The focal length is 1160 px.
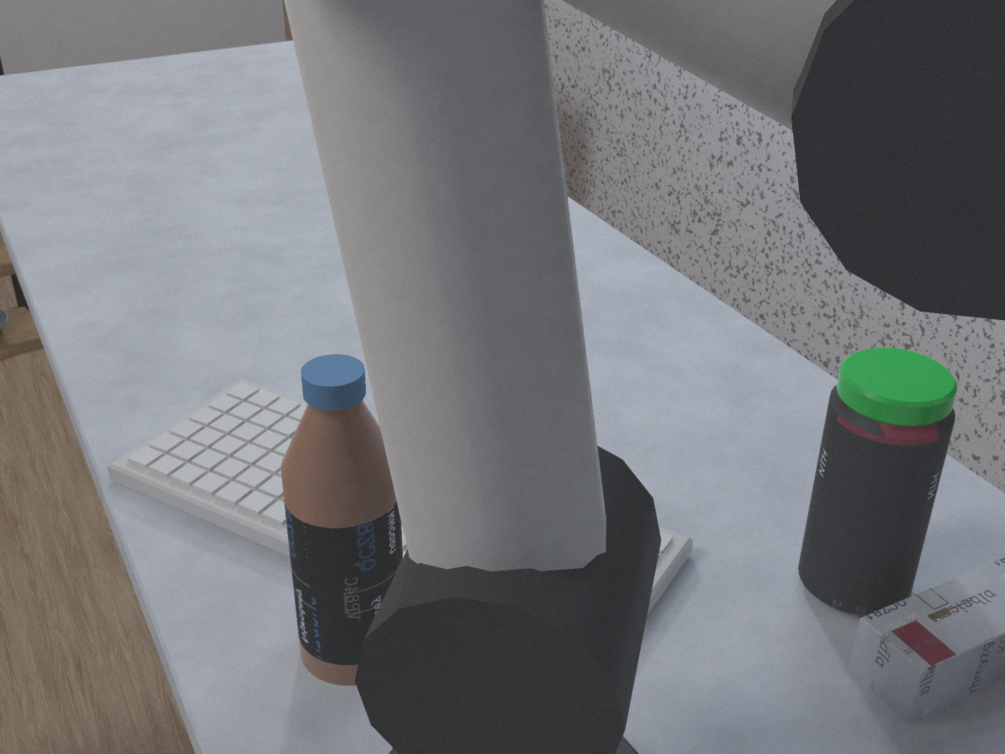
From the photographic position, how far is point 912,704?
23.15 inches

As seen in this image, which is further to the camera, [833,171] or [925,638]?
[925,638]

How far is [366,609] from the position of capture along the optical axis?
0.59m

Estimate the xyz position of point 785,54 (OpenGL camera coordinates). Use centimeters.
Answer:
(7.1, 8.1, -29.0)

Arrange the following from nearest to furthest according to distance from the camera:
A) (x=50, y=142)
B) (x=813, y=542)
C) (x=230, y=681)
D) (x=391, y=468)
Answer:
(x=391, y=468) < (x=230, y=681) < (x=813, y=542) < (x=50, y=142)

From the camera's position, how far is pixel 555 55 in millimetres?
1617

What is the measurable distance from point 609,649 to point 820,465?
0.29 metres

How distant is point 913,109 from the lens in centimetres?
27.2

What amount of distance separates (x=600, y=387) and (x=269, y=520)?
0.28m

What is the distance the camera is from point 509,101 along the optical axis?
32.9 cm

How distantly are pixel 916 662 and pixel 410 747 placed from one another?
0.28m

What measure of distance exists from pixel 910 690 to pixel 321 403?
12.95 inches

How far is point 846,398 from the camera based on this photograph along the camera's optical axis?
0.61 metres

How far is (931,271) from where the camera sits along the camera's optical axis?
0.29 meters

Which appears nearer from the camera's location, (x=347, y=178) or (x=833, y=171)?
(x=833, y=171)

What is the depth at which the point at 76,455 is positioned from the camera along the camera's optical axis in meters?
2.10

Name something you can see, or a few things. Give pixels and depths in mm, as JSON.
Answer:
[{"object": "bottle", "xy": [338, 518], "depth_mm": 557}]

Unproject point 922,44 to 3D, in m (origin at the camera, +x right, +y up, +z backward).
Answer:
(0.096, 0.076, -0.264)
